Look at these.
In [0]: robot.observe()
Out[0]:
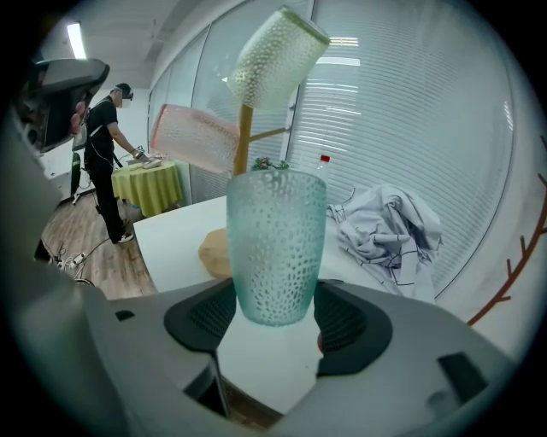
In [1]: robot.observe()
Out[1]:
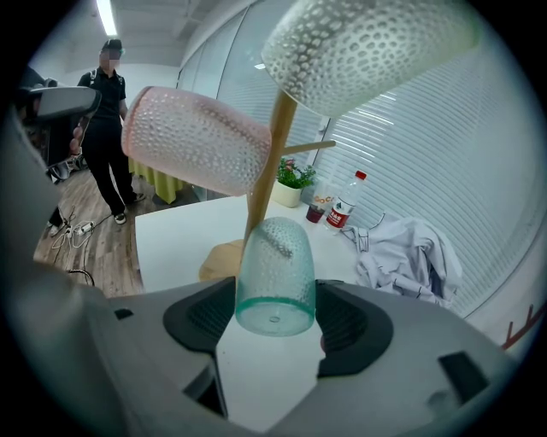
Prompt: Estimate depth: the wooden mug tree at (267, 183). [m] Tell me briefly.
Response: Roughly 0.13 metres from the viewpoint.

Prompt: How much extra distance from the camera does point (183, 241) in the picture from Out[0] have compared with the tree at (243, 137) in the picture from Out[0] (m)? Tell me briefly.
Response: By about 0.09 metres.

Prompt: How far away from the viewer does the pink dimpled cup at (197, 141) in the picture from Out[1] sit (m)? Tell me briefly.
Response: It's 0.07 metres away.

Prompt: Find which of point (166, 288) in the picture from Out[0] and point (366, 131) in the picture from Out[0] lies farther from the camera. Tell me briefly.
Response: I think point (366, 131) in the picture from Out[0].

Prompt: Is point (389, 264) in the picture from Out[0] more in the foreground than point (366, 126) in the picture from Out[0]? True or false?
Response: true

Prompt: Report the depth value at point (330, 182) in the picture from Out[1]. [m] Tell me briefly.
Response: Its depth is about 0.38 metres.

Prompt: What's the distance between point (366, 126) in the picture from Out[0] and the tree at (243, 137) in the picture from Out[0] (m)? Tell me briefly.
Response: ~0.50 metres

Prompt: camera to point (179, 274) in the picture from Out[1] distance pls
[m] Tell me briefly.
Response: 0.18 metres from the camera.

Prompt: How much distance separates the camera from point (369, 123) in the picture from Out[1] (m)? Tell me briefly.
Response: 0.33 metres.

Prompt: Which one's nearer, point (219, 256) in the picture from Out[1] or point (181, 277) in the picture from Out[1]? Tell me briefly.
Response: point (181, 277) in the picture from Out[1]

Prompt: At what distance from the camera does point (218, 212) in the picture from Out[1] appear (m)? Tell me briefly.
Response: Roughly 0.36 metres from the viewpoint.

